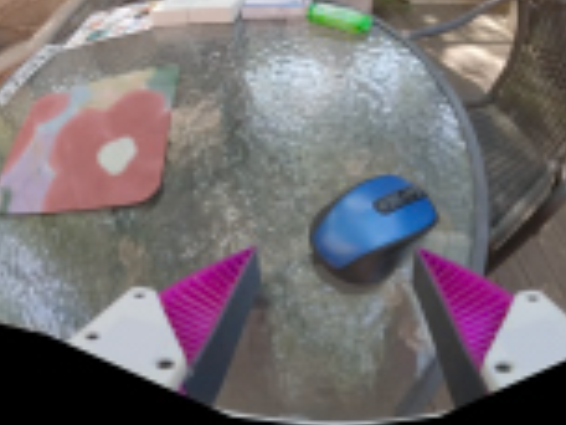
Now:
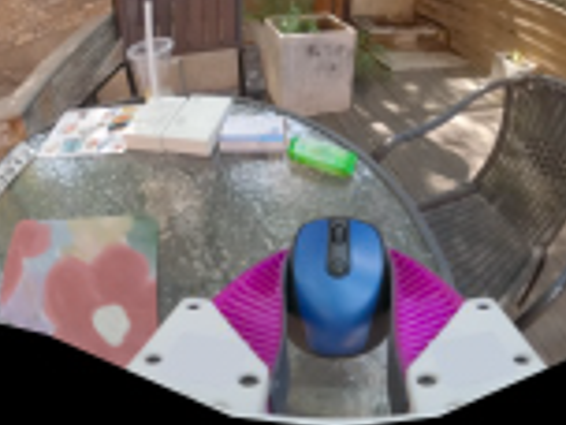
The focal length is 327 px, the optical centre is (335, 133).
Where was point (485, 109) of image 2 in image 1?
[502, 44]
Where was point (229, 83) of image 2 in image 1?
hidden
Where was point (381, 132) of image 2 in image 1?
hidden
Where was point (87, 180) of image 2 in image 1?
[111, 55]
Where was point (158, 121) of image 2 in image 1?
out of view
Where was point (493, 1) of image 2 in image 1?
out of view
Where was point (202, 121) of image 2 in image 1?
out of view
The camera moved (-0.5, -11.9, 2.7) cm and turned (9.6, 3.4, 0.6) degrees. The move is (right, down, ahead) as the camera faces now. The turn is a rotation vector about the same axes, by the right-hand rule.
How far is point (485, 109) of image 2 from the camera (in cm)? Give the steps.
Match in image 1: (502, 44)
Lens distortion: too large to triangulate
Estimated depth ≈ 221.9 cm
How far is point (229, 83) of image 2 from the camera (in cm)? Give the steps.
Match in image 1: hidden, so can't triangulate
Estimated depth ≈ 216.1 cm
